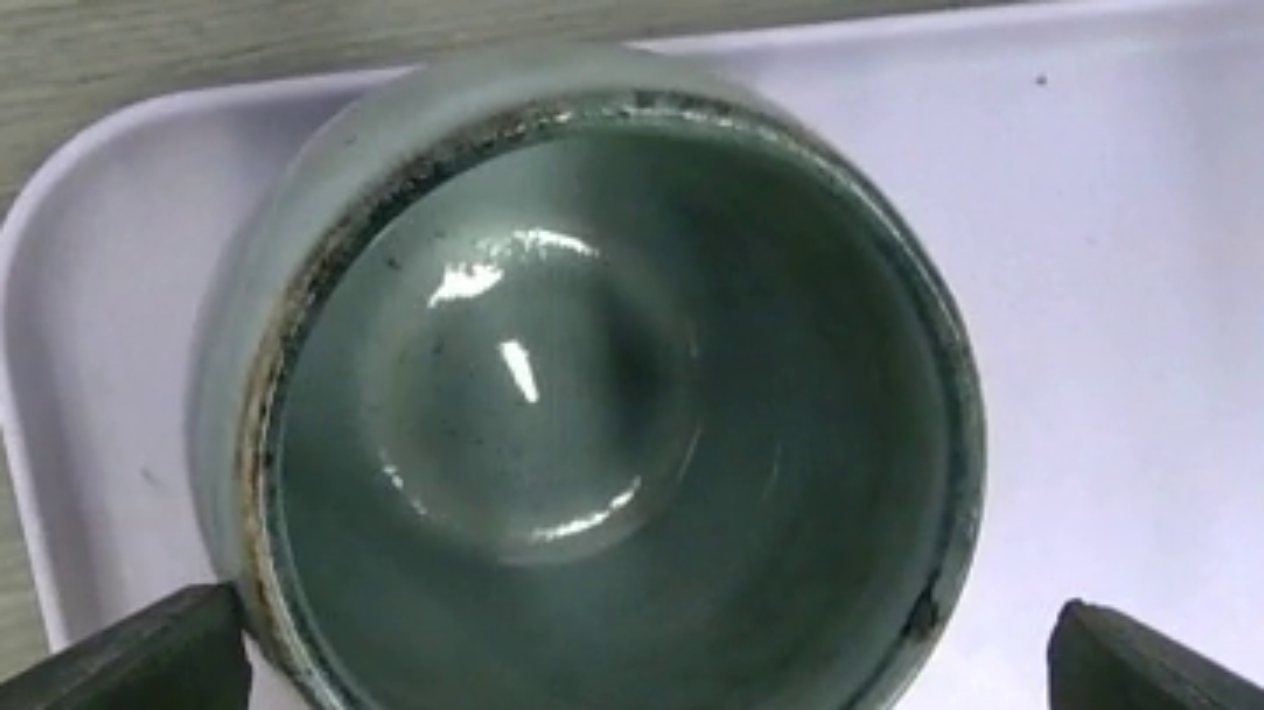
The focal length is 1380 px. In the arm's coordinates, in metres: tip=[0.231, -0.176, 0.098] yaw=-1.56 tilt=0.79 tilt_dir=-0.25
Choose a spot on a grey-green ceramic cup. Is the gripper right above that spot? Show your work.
Grey-green ceramic cup: at (589, 417)
Going straight down, the gripper lands at: (538, 521)
Offset right in the picture ≈ 0.008 m
Offset up in the picture ≈ 0.016 m
Picture right, in the arm's axes = (cos(yaw), sin(yaw)) = (cos(-1.56), sin(-1.56)) = (0.011, -1.000)
Picture up, in the arm's axes = (-sin(yaw), cos(yaw)) = (1.000, 0.011)
Move = offset right · picture right + offset up · picture up = 0.008 · (0.011, -1.000) + 0.016 · (1.000, 0.011) = (0.016, -0.008) m
New position = tip + move = (0.231, -0.176) + (0.016, -0.008) = (0.247, -0.184) m
Length of the move = √(0.016² + (-0.008)²) = 0.018 m
Lined up (within 0.02 m)? 0.018 < 0.02, so yes
